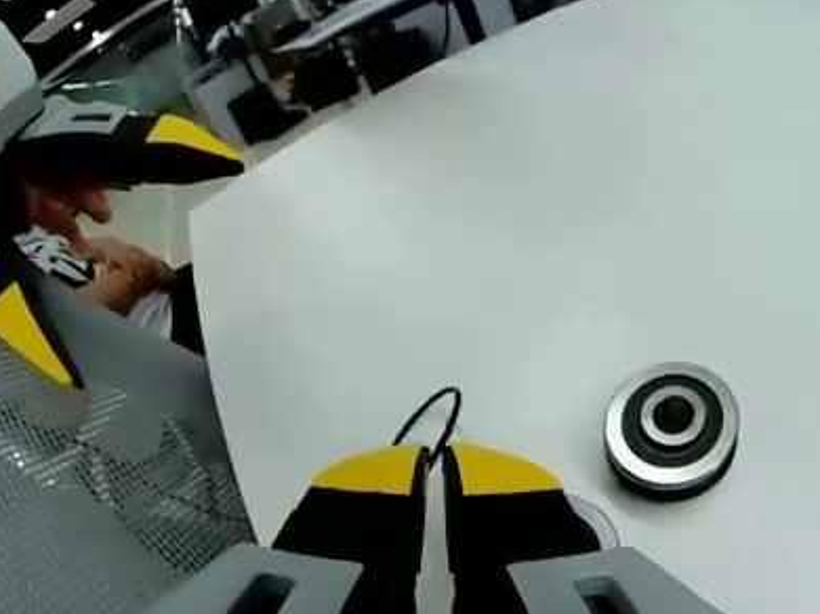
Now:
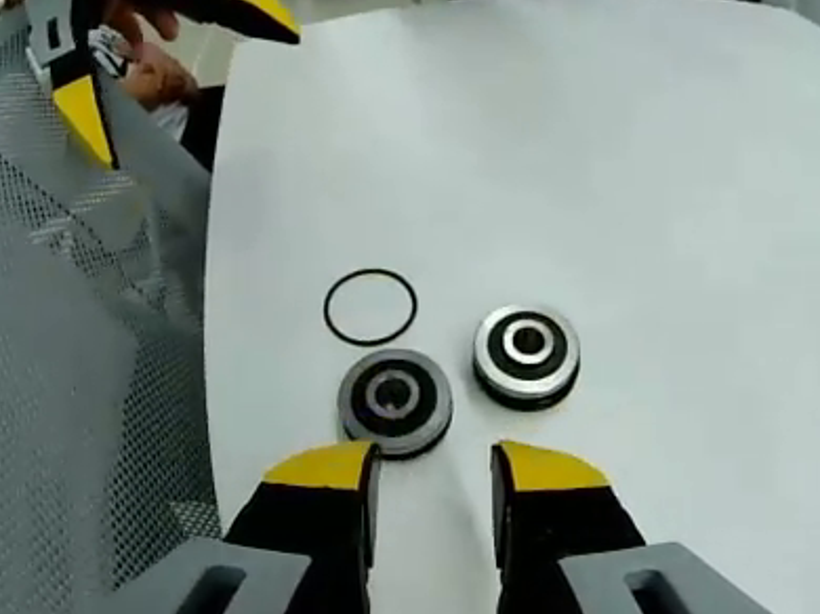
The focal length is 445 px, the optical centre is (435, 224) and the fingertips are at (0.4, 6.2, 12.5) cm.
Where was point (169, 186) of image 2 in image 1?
[161, 387]
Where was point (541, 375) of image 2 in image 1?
[700, 453]
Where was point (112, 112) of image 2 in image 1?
[59, 321]
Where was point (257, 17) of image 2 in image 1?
[185, 156]
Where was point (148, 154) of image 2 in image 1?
[125, 359]
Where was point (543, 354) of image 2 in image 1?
[696, 426]
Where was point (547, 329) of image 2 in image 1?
[691, 391]
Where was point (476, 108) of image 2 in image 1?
[459, 179]
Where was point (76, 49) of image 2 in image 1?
out of view
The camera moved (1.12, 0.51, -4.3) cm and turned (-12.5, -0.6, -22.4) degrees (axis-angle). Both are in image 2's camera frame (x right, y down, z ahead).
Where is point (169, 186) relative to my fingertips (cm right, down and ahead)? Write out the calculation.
In image 1: (161, 387)
Lens distortion: too large to triangulate
Estimated depth ≈ 25.5 cm
Right of the camera ≈ -17.5 cm
Down from the camera ≈ -2.5 cm
Offset = (right, down, depth) − fingertips = (-17.5, -2.5, 25.5) − (0.4, 6.2, 12.5) = (-17.9, -8.7, 13.0) cm
Between the fingers? no
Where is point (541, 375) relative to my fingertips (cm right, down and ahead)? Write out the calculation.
In image 1: (700, 453)
Lens distortion: too large to triangulate
Estimated depth ≈ 15.4 cm
Right of the camera ≈ 3.9 cm
Down from the camera ≈ 5.6 cm
Offset = (right, down, depth) − fingertips = (3.9, 5.6, 15.4) − (0.4, 6.2, 12.5) = (3.5, -0.6, 2.9) cm
Between the fingers? no
